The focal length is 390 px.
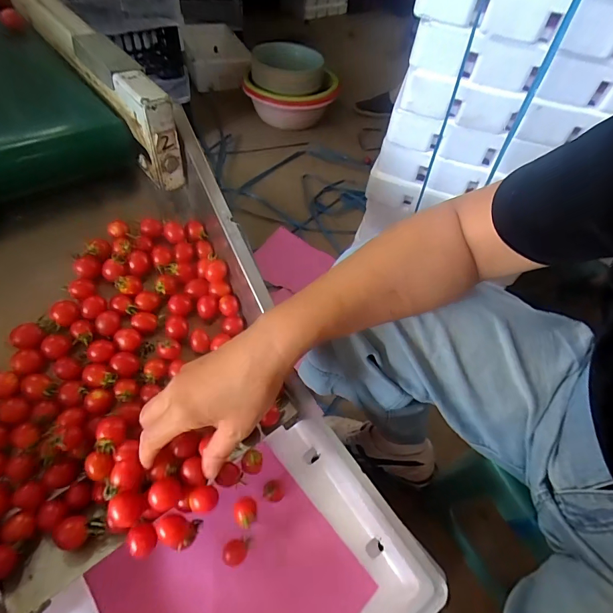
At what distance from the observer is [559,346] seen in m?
0.425

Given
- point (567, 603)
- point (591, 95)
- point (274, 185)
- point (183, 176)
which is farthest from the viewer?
point (274, 185)

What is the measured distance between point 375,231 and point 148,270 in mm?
529

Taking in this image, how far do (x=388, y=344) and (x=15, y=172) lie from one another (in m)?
0.444

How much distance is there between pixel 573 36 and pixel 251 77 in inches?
41.20

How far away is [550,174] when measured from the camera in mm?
284

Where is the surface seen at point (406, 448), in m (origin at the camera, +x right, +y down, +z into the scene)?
(0.168, 0.238, 0.651)

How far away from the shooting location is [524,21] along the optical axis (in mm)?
485

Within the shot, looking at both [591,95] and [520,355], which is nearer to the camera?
[520,355]

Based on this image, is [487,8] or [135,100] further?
[487,8]

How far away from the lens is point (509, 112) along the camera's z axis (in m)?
0.572

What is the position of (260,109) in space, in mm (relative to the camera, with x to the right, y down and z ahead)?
(-157, -676, 1332)

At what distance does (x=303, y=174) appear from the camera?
1290 mm

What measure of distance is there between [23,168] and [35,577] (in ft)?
1.296

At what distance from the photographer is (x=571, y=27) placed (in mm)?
452

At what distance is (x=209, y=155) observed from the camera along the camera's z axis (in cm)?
130.4

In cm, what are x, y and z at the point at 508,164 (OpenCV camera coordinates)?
(30.8, -21.6, 59.2)

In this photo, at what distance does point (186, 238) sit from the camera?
469 millimetres

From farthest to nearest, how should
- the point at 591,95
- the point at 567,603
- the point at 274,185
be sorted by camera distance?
1. the point at 274,185
2. the point at 591,95
3. the point at 567,603

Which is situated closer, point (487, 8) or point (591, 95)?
point (487, 8)

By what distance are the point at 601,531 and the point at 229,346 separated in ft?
1.176

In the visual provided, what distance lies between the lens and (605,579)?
0.341 meters

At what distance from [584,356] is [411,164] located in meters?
0.418
